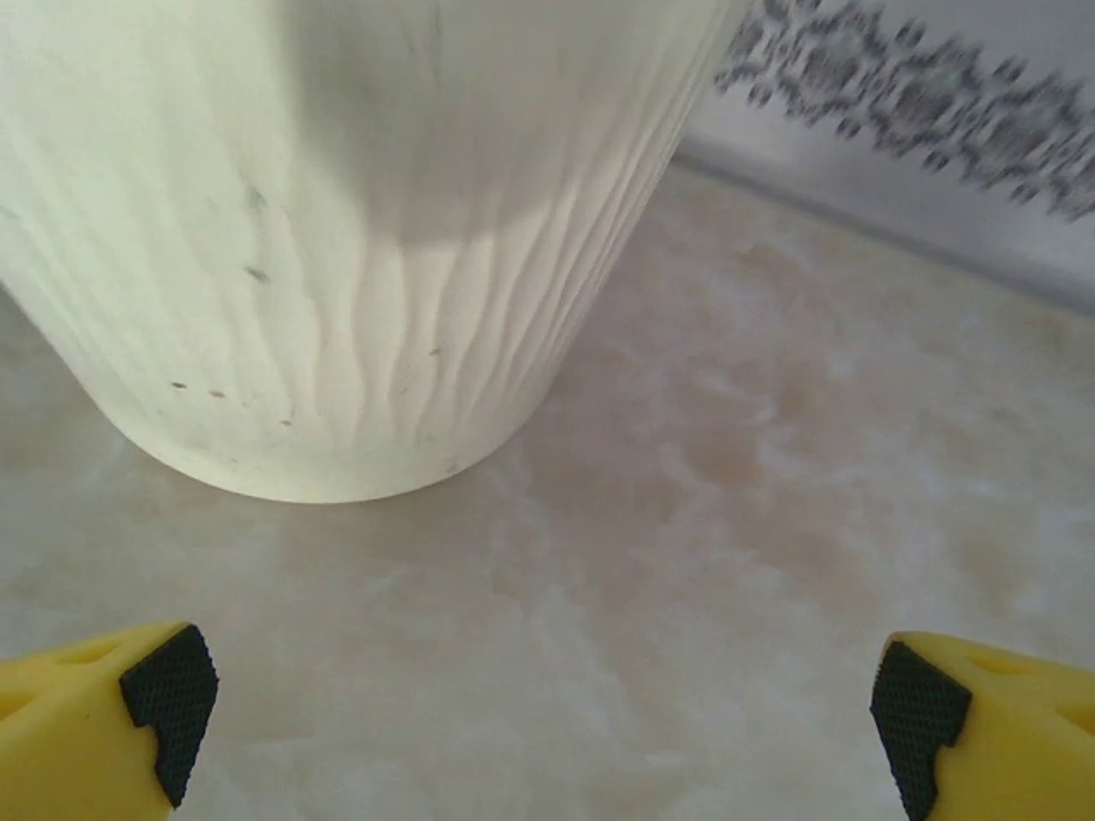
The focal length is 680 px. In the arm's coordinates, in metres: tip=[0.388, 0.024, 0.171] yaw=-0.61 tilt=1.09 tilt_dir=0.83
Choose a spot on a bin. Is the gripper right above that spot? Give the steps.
Bin: at (343, 240)
Where the gripper would land: (423, 788)
Gap right in the image ~ -0.041 m
Gap up in the image ~ 0.081 m
Image right, in the arm's axes = (cos(yaw), sin(yaw)) = (cos(-0.61), sin(-0.61)) = (0.820, -0.573)
Image up, in the arm's axes = (-sin(yaw), cos(yaw)) = (0.573, 0.820)
Move = gap right * image right + gap up * image up = -0.041 * (0.820, -0.573) + 0.081 * (0.573, 0.820) = (0.013, 0.090) m
Target = tip + move = (0.388, 0.024) + (0.013, 0.090) = (0.401, 0.114) m
Distance to move = sqrt(0.013**2 + 0.090**2) = 0.091 m
Lined up (within 0.02 m)? 0.091 >= 0.02, so no
